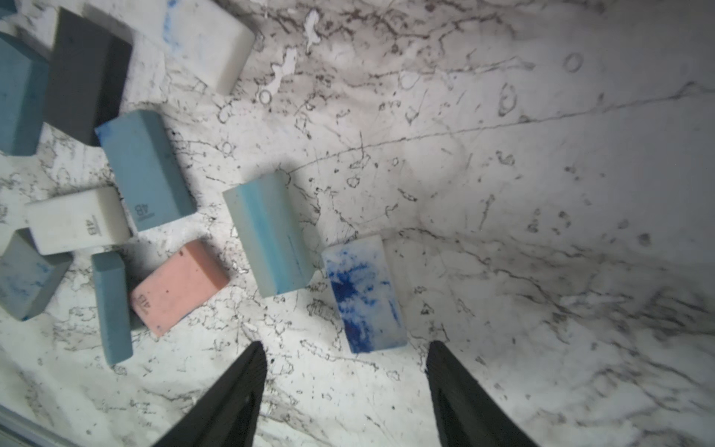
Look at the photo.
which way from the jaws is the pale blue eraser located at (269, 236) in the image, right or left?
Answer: Left.
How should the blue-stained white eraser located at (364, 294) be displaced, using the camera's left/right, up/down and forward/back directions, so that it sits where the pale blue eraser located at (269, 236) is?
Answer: 38 millimetres to the left, 23 millimetres up, 4 millimetres back.
